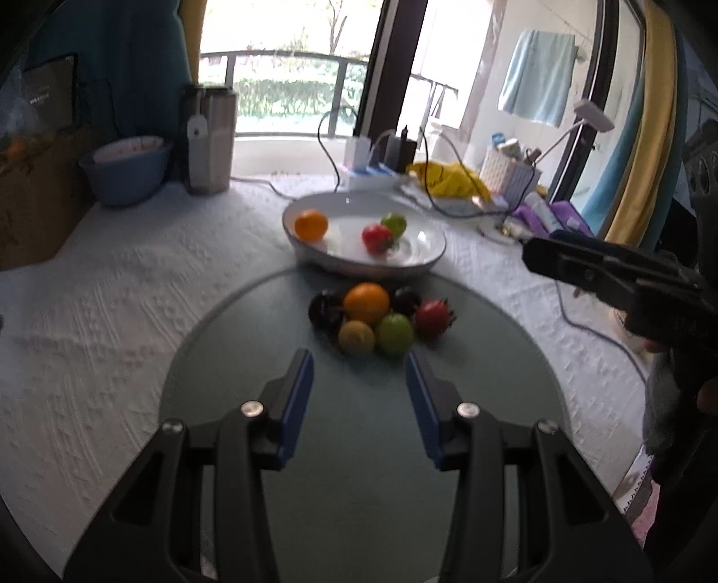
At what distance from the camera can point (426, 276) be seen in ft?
0.91

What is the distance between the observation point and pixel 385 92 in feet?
1.42

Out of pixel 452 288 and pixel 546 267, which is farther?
pixel 452 288

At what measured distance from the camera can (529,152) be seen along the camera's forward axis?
0.44 meters

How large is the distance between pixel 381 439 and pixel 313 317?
0.311 feet

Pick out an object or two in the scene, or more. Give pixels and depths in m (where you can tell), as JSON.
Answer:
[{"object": "yellow-brown fruit", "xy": [356, 337], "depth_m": 0.179}, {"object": "red fruit", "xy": [432, 317], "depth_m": 0.203}, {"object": "white plate", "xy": [418, 263]}, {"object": "round glass mat", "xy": [359, 449]}, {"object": "green fruit", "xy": [395, 223], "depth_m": 0.297}]

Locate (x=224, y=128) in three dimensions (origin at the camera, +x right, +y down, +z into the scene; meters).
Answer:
(-0.178, -0.215, 0.292)

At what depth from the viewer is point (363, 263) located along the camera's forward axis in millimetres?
217

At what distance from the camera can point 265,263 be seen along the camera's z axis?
0.832ft

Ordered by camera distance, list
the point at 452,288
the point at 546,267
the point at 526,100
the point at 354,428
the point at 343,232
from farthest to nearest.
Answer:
the point at 526,100, the point at 343,232, the point at 452,288, the point at 354,428, the point at 546,267

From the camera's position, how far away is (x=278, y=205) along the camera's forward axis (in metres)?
0.35

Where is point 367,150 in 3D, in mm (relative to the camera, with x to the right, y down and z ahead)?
(18, -231, 414)

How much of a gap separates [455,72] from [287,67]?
51.42 inches

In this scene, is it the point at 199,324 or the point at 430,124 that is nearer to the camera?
the point at 199,324

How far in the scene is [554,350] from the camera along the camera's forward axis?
22.7 cm

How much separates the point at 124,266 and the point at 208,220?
11.9 cm

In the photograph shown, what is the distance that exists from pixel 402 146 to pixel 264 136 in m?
1.55

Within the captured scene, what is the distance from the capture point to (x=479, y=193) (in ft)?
1.31
